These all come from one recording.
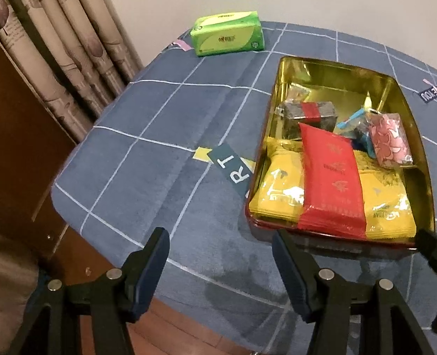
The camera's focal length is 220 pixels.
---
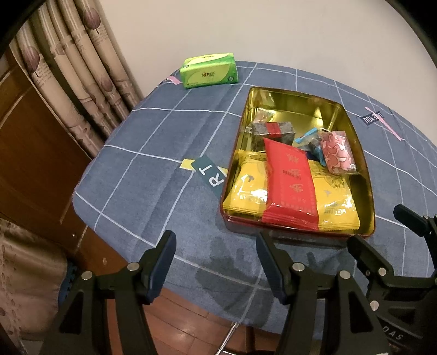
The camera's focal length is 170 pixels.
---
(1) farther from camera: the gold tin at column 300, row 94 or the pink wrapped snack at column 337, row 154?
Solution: the gold tin
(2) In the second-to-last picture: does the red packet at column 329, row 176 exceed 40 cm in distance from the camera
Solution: nope
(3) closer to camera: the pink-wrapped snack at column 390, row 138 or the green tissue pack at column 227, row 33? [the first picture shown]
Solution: the pink-wrapped snack
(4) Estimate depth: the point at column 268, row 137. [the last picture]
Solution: about 21.2 cm
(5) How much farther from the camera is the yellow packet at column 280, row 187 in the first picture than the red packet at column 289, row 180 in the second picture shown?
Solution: 2.3 cm
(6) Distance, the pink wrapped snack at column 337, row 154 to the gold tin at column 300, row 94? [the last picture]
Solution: about 15.0 cm
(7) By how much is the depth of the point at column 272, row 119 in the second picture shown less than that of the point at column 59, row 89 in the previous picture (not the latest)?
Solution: 26.0 cm
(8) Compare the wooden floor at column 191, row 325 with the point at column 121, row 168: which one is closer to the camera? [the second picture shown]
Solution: the point at column 121, row 168
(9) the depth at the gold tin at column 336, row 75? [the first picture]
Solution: about 25.1 cm
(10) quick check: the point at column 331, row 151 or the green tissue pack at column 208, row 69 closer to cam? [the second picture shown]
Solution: the point at column 331, row 151
